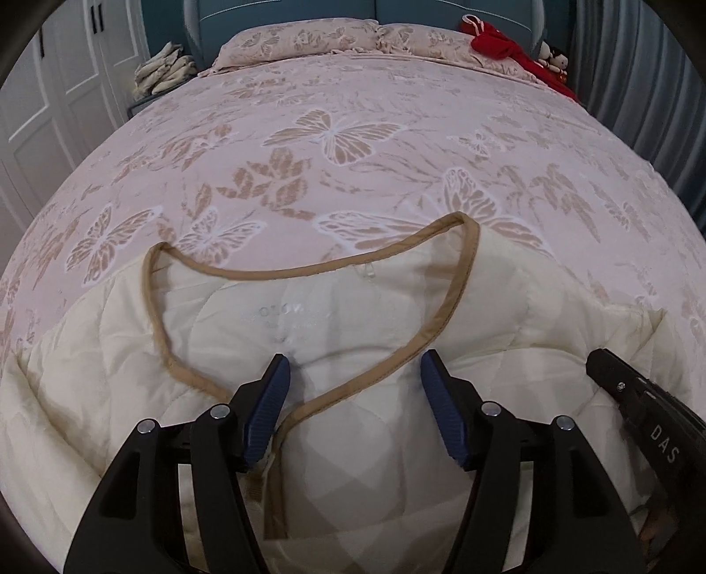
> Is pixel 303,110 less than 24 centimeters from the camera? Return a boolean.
False
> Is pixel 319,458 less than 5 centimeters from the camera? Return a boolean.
False
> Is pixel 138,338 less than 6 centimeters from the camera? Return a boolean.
False
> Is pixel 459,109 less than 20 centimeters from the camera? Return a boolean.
False
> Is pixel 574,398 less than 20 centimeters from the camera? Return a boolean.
True
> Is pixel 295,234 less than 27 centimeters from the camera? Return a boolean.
True
